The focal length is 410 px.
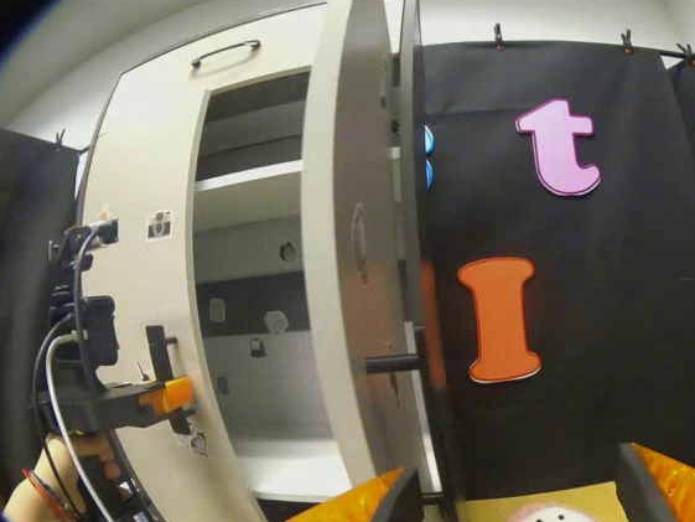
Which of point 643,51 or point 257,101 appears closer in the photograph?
point 257,101

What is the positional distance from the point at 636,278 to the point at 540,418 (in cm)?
19.8

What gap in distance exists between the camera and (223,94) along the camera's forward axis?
0.739 feet

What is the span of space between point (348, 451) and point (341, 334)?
30 millimetres

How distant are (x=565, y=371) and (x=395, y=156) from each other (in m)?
0.305

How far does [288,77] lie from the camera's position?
216mm

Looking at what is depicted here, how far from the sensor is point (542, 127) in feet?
1.194

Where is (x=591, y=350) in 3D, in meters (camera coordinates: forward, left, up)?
(0.332, -0.240, -0.102)

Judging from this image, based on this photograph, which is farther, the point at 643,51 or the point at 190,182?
the point at 643,51

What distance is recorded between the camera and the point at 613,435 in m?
0.312

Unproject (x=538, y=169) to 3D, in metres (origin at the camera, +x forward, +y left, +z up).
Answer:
(0.362, -0.186, 0.112)

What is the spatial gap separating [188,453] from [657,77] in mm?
615

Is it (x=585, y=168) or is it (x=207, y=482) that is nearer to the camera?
(x=207, y=482)

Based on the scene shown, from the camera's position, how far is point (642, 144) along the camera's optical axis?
32.9cm

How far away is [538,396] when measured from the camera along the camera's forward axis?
1.130ft

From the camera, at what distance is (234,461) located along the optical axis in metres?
0.205

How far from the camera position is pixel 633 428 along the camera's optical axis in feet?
0.999

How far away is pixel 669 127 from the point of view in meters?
0.318

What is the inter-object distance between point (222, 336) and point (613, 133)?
1.511 feet

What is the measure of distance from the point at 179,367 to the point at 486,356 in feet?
0.935

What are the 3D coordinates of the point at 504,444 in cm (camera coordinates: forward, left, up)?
(34.9, -15.1, -21.9)
